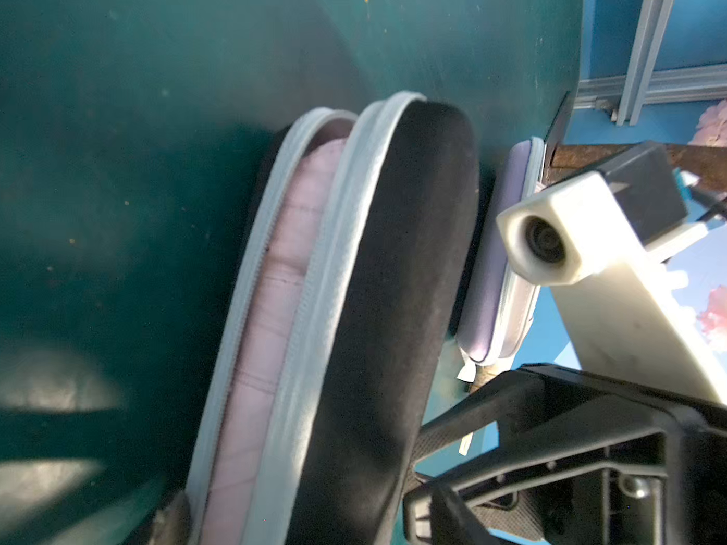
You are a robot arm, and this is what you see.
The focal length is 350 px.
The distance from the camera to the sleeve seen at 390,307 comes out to 8 centimetres.
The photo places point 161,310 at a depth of 9 centimetres.
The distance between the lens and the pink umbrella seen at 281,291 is 9 centimetres.
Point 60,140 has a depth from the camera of 6 centimetres.
